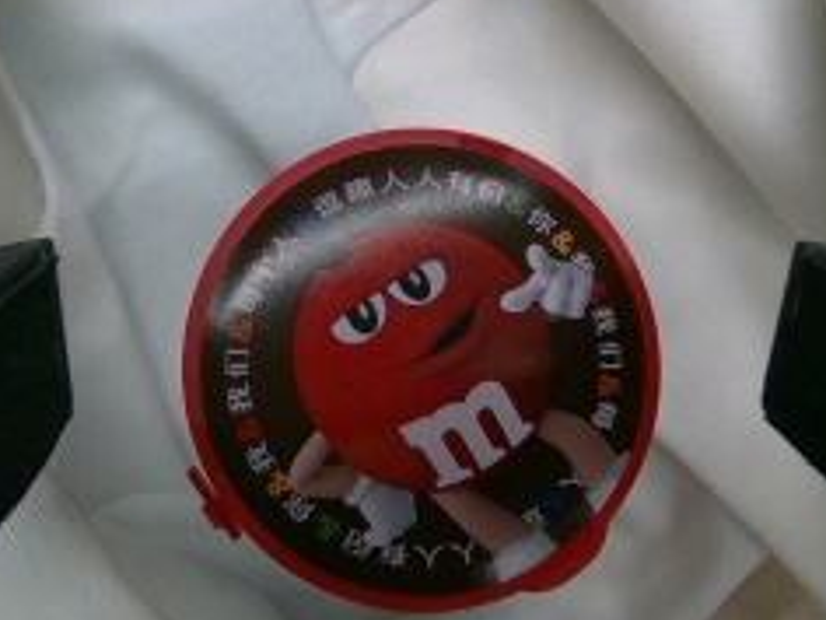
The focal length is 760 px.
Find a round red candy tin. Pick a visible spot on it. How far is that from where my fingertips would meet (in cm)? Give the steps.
Where the fingertips would meet: pixel (435, 283), depth ≈ 11.2 cm
Round red candy tin: pixel (421, 359), depth ≈ 9.8 cm
Ahead = object depth − fingertip depth = 9.8 − 11.2 = -1.4 cm
Right of the fingertips ≈ -0.3 cm
Down from the fingertips ≈ 1.0 cm
Total distance = √(ahead² + right² + down²) = √((-1.4)² + (-0.3)² + 1.0²) = 1.7 cm
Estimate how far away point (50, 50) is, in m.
0.179
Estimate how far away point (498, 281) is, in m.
0.100
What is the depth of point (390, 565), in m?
0.097
